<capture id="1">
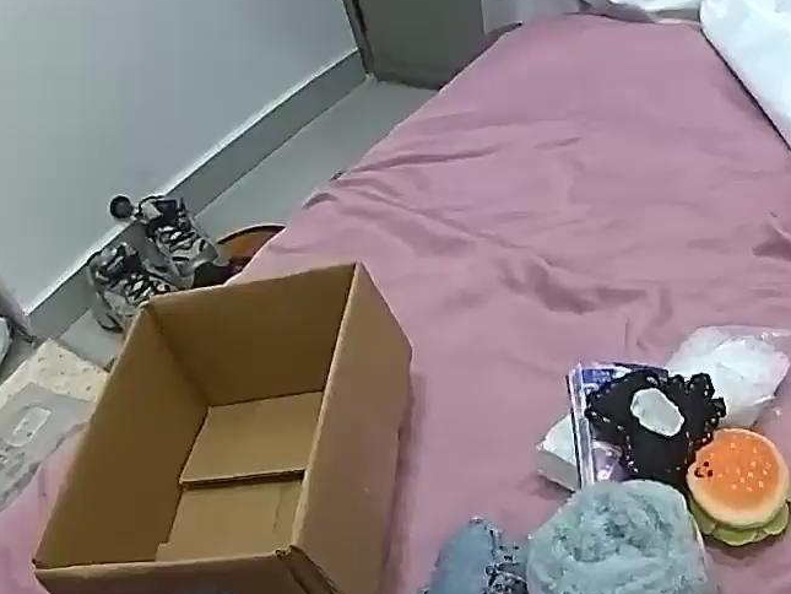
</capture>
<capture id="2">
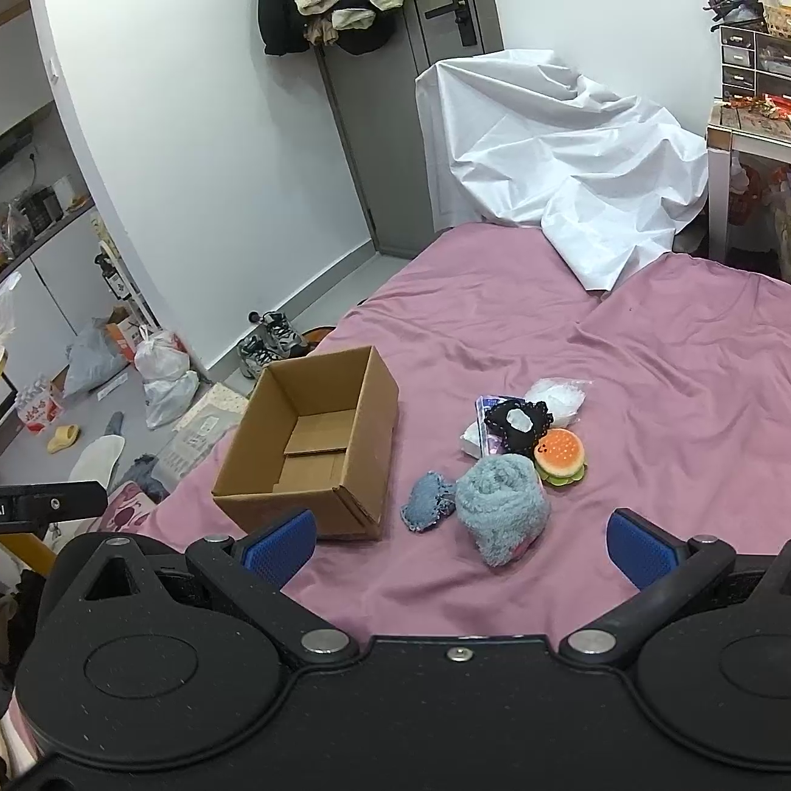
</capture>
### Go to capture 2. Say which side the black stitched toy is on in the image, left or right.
right

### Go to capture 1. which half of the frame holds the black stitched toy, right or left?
right

